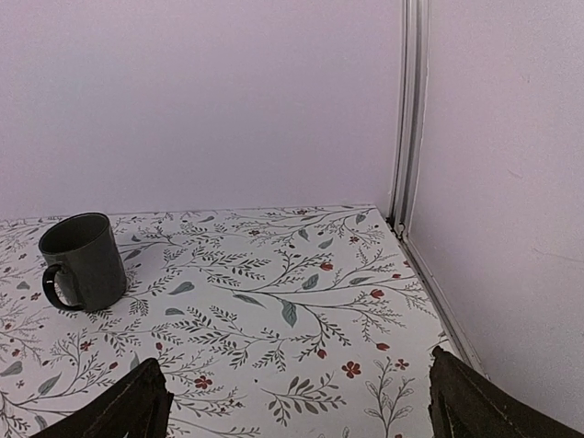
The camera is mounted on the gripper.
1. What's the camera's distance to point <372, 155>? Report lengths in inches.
roughly 19.1 in
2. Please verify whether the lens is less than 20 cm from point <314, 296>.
nope
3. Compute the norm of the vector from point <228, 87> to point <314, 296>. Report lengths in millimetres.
roughly 316 mm
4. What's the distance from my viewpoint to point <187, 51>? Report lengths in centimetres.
roughly 39.8 cm
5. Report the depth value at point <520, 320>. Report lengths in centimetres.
roughly 22.1 cm
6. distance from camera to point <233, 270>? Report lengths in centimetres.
roughly 37.6 cm
